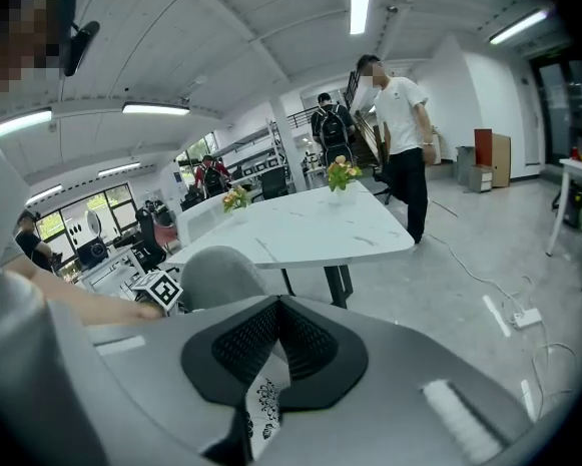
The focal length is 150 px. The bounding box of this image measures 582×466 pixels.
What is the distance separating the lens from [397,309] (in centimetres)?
78.6

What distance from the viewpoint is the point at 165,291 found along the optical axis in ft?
0.826

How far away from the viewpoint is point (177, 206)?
4.800m

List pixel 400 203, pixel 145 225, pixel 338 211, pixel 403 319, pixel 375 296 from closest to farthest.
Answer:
1. pixel 338 211
2. pixel 403 319
3. pixel 375 296
4. pixel 145 225
5. pixel 400 203

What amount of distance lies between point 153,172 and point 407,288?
6941mm

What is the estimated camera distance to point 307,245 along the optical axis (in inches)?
12.37

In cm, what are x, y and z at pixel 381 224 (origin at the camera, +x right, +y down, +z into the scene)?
(18.8, -1.4, 29.3)

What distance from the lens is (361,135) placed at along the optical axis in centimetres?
506.1

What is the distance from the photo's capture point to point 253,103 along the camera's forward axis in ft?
8.906

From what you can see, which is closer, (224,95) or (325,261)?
(325,261)

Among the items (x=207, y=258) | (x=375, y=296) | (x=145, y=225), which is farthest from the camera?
(x=145, y=225)

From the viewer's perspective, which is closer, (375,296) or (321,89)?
(375,296)

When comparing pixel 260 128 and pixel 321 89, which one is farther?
pixel 321 89

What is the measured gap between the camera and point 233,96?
244.7cm

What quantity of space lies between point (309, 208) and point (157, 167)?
642.5 cm

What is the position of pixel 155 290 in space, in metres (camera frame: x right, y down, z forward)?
(-0.269, 0.121, 0.233)

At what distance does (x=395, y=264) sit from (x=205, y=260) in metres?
1.317

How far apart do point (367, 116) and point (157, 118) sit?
7159mm

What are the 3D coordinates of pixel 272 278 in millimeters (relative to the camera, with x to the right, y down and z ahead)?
(-168, 431, 1412)

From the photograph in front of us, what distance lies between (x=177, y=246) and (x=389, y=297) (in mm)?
4147

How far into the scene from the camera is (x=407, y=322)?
2.269 ft

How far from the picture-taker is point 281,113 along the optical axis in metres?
2.723

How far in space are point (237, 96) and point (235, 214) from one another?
3.636m
